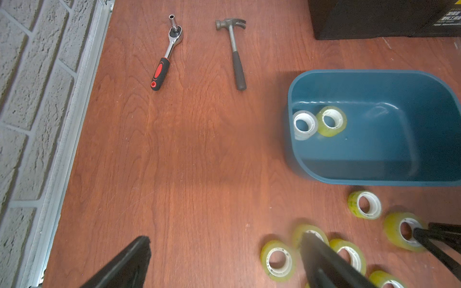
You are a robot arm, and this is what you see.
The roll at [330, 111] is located 0.284 meters from the end effector's fingertips.
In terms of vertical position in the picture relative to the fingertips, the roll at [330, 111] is further up.
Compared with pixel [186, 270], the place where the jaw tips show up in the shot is higher.
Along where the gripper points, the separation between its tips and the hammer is 0.372 meters.
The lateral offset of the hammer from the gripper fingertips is 0.009 meters to the right.
